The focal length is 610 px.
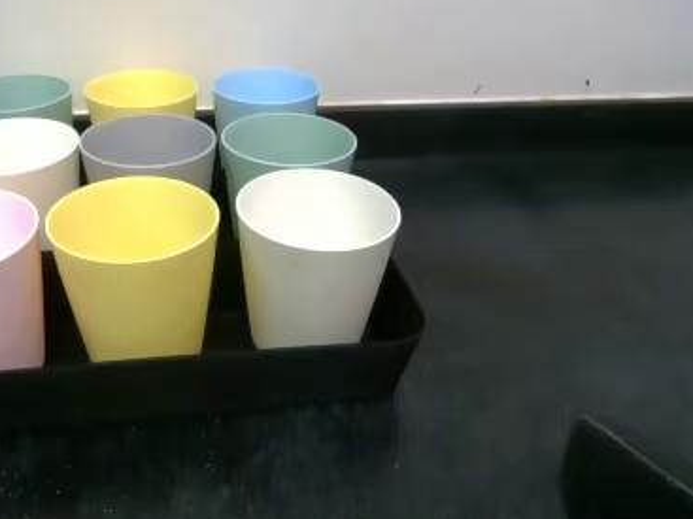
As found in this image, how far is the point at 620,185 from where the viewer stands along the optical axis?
601 millimetres

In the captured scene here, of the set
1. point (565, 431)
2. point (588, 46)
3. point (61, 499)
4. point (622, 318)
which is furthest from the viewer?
point (588, 46)

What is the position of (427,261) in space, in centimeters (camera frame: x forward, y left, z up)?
(45.2, -5.5, -0.1)

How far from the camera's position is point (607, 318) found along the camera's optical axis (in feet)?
1.353

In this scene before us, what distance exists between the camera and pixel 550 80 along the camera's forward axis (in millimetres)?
586

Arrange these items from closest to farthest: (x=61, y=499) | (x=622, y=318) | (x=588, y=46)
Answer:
1. (x=61, y=499)
2. (x=622, y=318)
3. (x=588, y=46)

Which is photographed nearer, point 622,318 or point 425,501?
point 425,501

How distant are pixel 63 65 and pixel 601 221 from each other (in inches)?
17.88

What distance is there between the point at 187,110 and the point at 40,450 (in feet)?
0.898

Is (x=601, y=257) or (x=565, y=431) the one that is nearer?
(x=565, y=431)

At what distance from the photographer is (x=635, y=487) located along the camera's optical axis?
82 mm

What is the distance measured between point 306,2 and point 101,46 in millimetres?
170

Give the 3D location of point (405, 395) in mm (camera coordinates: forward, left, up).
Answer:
(328, -29, -70)

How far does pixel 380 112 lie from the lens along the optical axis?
537 mm

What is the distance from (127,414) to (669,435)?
0.862ft

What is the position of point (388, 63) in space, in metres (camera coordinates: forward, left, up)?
(0.540, -0.034, 0.170)

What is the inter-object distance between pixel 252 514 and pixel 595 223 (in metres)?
0.390

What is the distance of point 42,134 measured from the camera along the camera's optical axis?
14.23 inches

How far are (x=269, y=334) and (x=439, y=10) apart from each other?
347 millimetres

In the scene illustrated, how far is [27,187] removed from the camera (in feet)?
1.037

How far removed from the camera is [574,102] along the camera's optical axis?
59.8cm

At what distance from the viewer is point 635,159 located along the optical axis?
0.650 meters

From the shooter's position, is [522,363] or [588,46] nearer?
[522,363]
